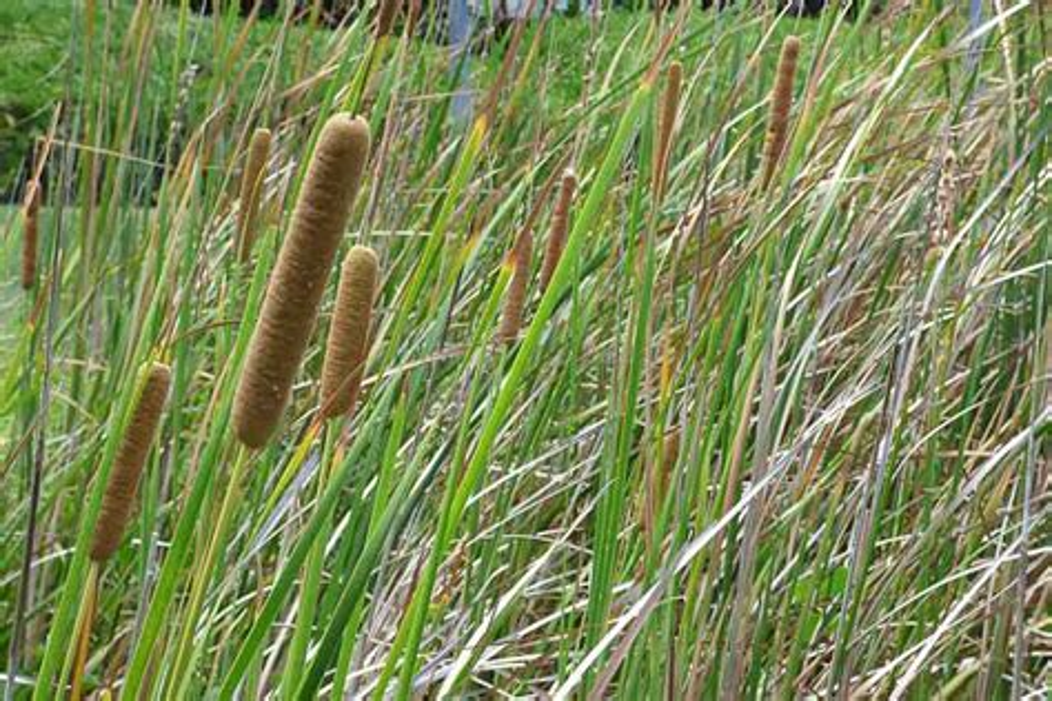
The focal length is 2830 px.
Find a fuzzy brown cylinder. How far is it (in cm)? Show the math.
Location: (300, 276)
Edges: (247, 444), (349, 116)
Apparent size = √((349 - 247)² + (444 - 116)²) = 343 px
Actual size ≈ 17.5 cm
Depth = focal length × actual size / apparent size = 2830 × 17.5 / 343 = 144.4 cm
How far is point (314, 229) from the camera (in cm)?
142.7
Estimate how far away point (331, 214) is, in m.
1.421
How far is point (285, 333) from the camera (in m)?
1.463
